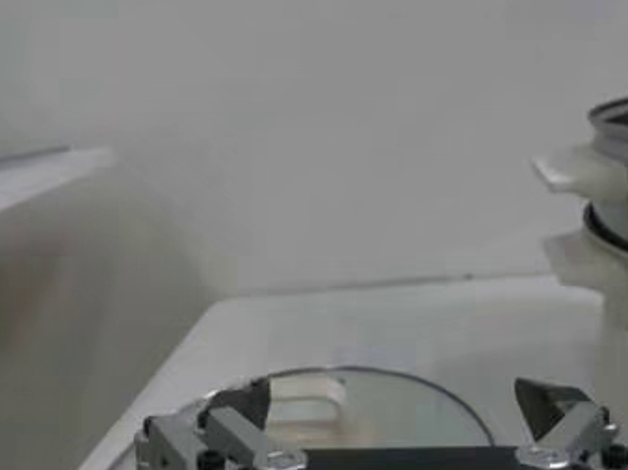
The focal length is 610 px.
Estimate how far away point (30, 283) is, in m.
0.802
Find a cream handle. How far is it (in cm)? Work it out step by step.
Location: (576, 171)
Endpoints: (537, 173), (627, 173)
Size in pixels = 627 - 537 = 90 px
Real size: about 5.1 cm
Depth = focal length * real size / size in pixels = 610 * 5.1 / 90 = 34.6 cm
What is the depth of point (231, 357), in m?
0.613
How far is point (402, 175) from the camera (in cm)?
72.0
